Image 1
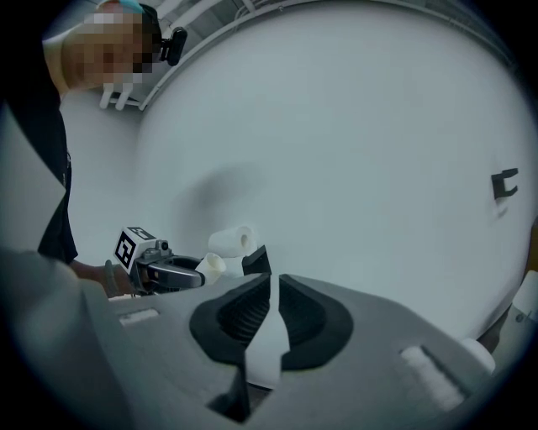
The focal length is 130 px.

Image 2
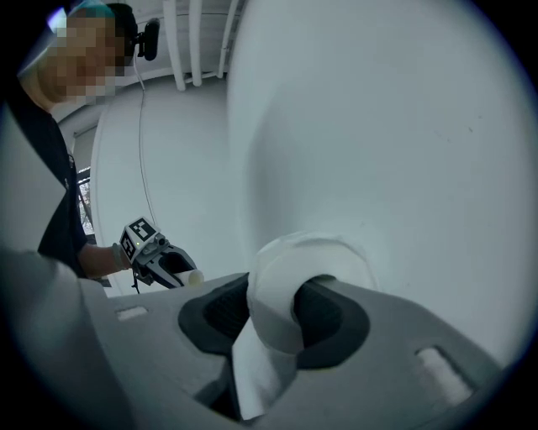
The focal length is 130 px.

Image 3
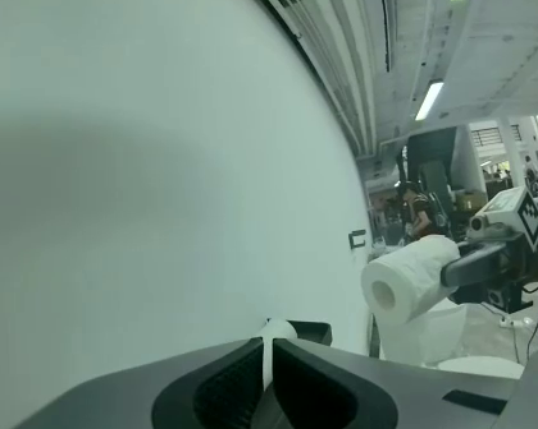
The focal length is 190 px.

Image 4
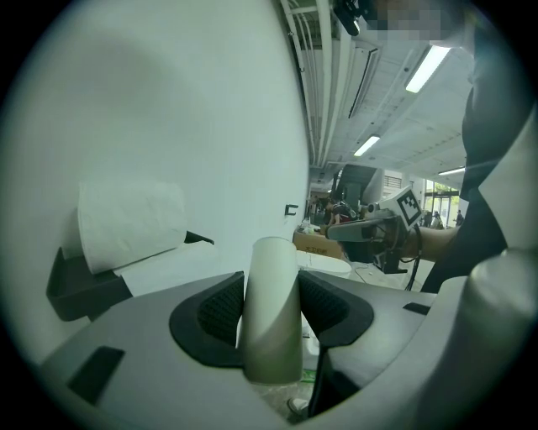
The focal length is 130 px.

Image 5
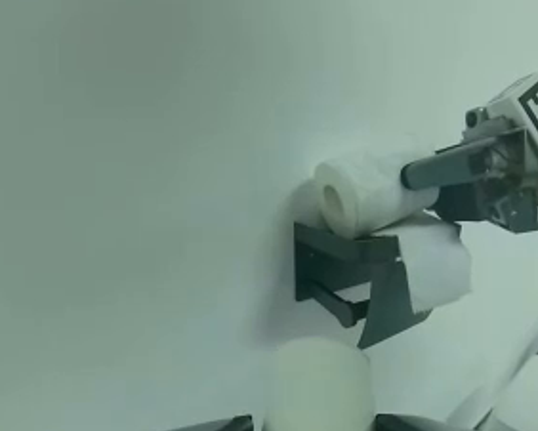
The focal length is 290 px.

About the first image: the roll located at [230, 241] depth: 33.6 centimeters
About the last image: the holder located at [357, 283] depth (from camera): 34.8 centimeters
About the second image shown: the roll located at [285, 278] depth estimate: 9.0 centimeters
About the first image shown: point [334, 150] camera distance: 31.9 centimeters
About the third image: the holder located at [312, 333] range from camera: 22.0 centimeters
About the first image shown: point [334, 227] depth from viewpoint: 32.6 centimeters
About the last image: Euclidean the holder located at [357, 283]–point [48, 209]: 33.2 centimeters
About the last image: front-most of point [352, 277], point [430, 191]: point [430, 191]
